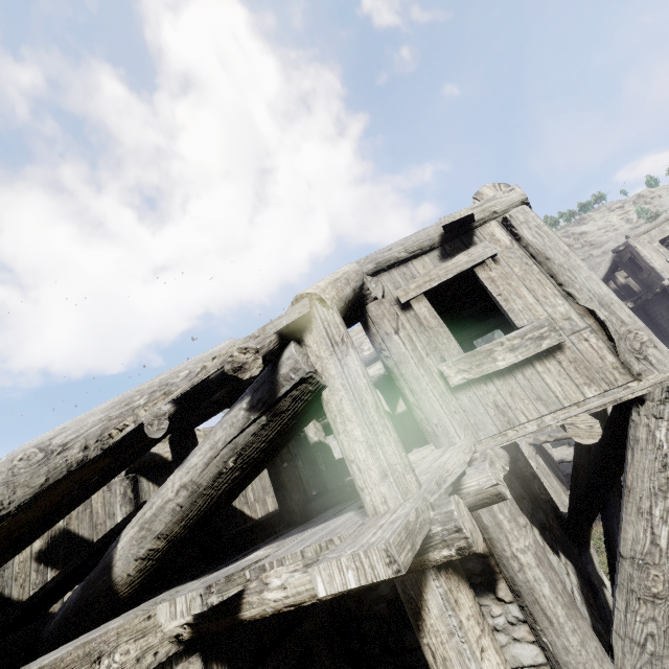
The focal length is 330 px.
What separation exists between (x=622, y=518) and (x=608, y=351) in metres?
1.68

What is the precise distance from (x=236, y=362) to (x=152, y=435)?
3.92 ft

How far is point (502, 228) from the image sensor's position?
4262 mm

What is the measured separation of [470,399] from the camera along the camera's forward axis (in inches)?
163

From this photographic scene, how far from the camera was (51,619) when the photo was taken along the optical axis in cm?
358

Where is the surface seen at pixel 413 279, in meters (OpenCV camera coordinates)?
(1.12, -0.78, 4.75)

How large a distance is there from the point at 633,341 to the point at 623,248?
1998 cm

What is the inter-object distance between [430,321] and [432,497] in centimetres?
278

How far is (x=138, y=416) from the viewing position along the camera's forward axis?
299 centimetres

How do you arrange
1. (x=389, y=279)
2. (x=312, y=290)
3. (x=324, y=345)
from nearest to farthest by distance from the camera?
(x=324, y=345), (x=312, y=290), (x=389, y=279)

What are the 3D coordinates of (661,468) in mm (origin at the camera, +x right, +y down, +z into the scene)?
(3086, 1269, 3160)

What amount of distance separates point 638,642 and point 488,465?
2329 millimetres

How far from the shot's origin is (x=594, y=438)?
3.43 meters

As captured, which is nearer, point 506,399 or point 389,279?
point 506,399

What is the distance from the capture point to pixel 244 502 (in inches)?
383

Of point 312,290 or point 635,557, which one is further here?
point 635,557

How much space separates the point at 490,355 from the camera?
403cm

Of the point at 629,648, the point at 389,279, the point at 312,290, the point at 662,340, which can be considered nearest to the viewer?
the point at 312,290

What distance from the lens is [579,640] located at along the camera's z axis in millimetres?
3191

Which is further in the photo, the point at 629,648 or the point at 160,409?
the point at 629,648

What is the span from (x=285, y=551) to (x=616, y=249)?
24.3 meters

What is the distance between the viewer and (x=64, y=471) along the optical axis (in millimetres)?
2756

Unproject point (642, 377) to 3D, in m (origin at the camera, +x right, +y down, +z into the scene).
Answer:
(3.10, 0.44, 3.37)
